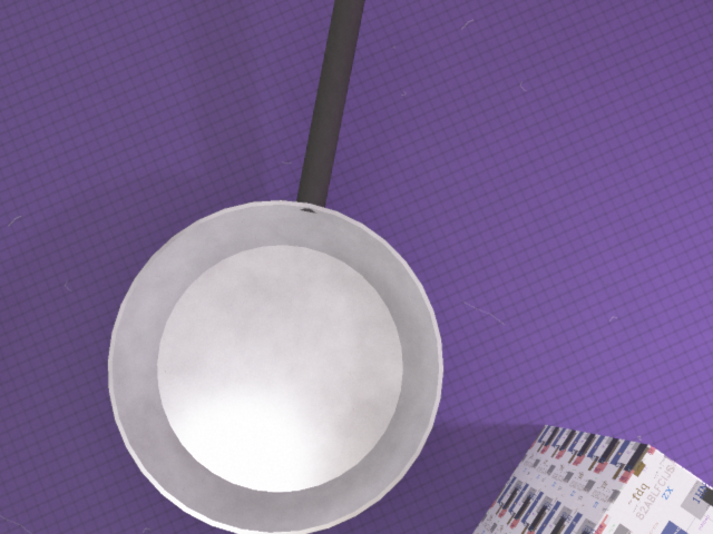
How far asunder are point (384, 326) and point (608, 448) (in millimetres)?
247

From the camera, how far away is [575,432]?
638 millimetres

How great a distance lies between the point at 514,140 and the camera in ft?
2.531

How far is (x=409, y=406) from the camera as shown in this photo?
0.728m

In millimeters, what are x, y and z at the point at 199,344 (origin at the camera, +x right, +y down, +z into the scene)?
(-119, 59, 748)

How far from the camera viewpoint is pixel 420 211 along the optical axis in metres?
0.765

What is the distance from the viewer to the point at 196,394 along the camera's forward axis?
74.4 cm

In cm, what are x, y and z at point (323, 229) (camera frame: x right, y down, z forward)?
(-2.5, -2.8, 73.5)

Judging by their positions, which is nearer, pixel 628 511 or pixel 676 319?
pixel 628 511

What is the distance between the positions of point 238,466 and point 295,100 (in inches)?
11.25

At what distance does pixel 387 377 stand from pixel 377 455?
0.059m

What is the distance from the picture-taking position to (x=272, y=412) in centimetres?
74.2

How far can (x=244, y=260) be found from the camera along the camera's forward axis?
756 mm

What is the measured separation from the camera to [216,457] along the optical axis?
73.8 centimetres

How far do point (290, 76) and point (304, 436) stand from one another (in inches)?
11.06

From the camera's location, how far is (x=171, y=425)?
741 mm

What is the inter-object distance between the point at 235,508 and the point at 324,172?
0.252m

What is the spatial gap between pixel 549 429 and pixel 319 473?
0.173 metres

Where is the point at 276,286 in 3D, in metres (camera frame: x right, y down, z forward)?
(-0.061, 0.015, 0.754)
